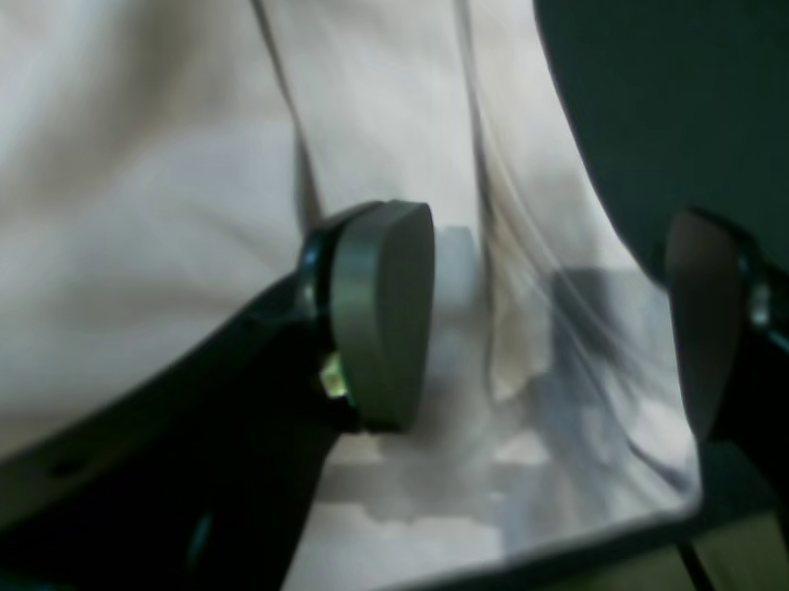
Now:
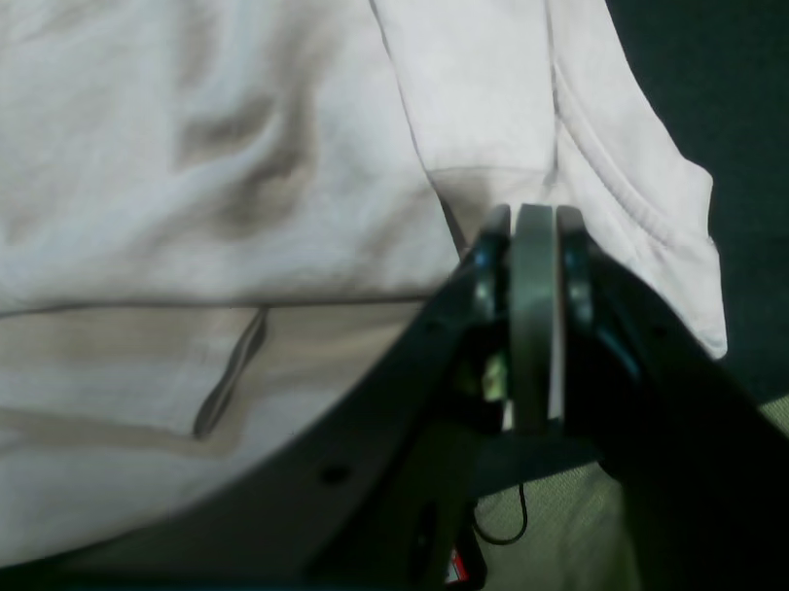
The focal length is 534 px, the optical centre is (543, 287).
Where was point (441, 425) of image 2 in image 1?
on the gripper
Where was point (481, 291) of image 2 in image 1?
on the gripper
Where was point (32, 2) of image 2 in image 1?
out of view
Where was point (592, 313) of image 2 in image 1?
on the gripper
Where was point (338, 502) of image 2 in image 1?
on the gripper
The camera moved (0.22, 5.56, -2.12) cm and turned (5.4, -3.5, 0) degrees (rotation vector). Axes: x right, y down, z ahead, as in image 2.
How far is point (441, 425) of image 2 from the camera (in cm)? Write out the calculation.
In image 1: it moves with the camera, so can't triangulate
Estimated depth ≈ 7.3 cm
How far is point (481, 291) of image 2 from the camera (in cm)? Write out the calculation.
In image 1: it moves with the camera, so can't triangulate
Estimated depth ≈ 9.2 cm
